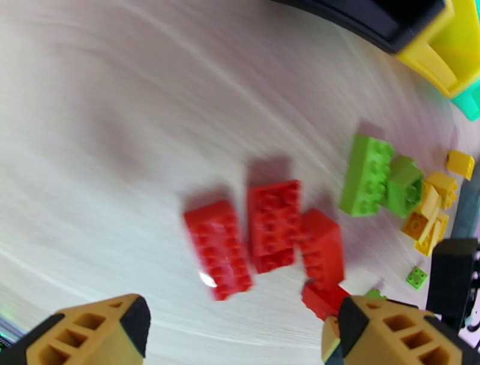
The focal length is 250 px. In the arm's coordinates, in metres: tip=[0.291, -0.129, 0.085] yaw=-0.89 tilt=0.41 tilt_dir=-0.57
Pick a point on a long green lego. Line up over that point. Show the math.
Long green lego: at (404, 185)
Spot straight below the gripper: (206, 239)
Gap right in the picture ≈ 0.148 m
Gap up in the picture ≈ 0.022 m
Picture right, in the arm's axes = (cos(yaw), sin(yaw)) = (cos(-0.89), sin(-0.89)) = (0.629, -0.777)
Picture up, in the arm's axes = (-sin(yaw), cos(yaw)) = (0.777, 0.629)
Move = gap right * picture right + gap up * picture up = 0.148 * (0.629, -0.777) + 0.022 * (0.777, 0.629) = (0.110, -0.101) m
New position = tip + move = (0.291, -0.129) + (0.110, -0.101) = (0.401, -0.230) m
Distance to move = sqrt(0.110^2 + (-0.101)^2) = 0.149 m
Lined up to begin with (within 0.02 m)? 0.149 >= 0.02, so no
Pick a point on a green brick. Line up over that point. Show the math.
Green brick: at (371, 155)
Spot straight below the gripper: (206, 239)
Gap right in the picture ≈ 0.125 m
Gap up in the picture ≈ 0.042 m
Picture right, in the arm's axes = (cos(yaw), sin(yaw)) = (cos(-0.89), sin(-0.89)) = (0.629, -0.777)
Picture up, in the arm's axes = (-sin(yaw), cos(yaw)) = (0.777, 0.629)
Move = gap right * picture right + gap up * picture up = 0.125 * (0.629, -0.777) + 0.042 * (0.777, 0.629) = (0.111, -0.071) m
New position = tip + move = (0.291, -0.129) + (0.111, -0.071) = (0.402, -0.200) m
Distance to move = sqrt(0.111^2 + (-0.071)^2) = 0.132 m
Lined up to begin with (within 0.02 m)? 0.132 >= 0.02, so no
